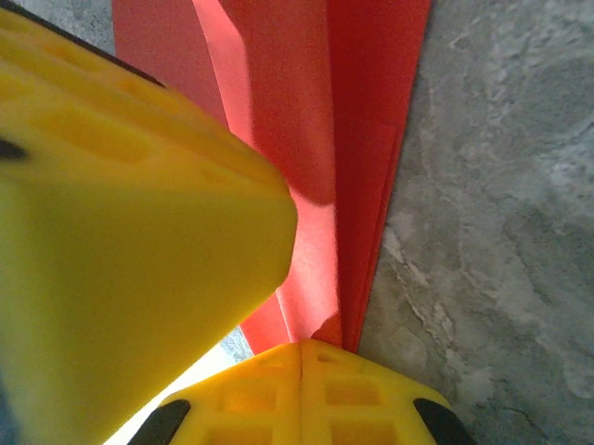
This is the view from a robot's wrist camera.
In this picture, how far from the camera is the paper at x=367, y=139?
A) 6.9cm B) 3.2cm C) 14.9cm D) 32.1cm
Answer: A) 6.9cm
Would you say pixel x=75, y=20 or pixel x=316, y=35 is farther from the camera?
A) pixel x=316, y=35 B) pixel x=75, y=20
Answer: B) pixel x=75, y=20
Could you estimate how far pixel x=232, y=212 is from the camera?
A) 4.2cm B) 7.6cm
Answer: A) 4.2cm
Depth to pixel x=352, y=322, please.
A) 14.8cm B) 8.1cm
Answer: B) 8.1cm
Does the camera see pixel x=262, y=313 from a shorter distance than pixel x=240, y=31?
A) No B) Yes
Answer: A) No
Tell me the distance from the viewpoint to pixel x=277, y=93.
A) 7.2cm B) 1.6cm C) 3.4cm
Answer: A) 7.2cm
The paper at x=367, y=139 and pixel x=352, y=322: distance?
A) 2.2cm B) 1.2cm C) 0.7cm D) 4.0cm
Answer: D) 4.0cm
Can you estimate how far pixel x=277, y=93 is from pixel x=316, y=35 in centimeters?
Answer: 1.3cm
